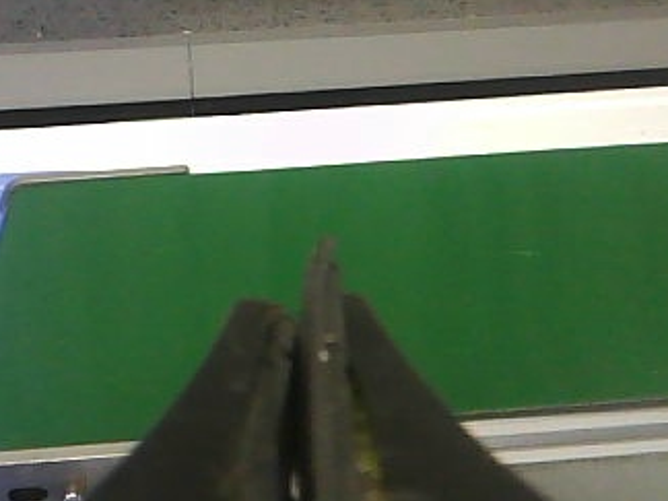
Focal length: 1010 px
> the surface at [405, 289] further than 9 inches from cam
yes
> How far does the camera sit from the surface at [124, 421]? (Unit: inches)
12.8
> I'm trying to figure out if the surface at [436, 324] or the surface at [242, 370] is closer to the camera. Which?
surface at [242, 370]
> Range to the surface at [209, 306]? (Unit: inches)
14.6
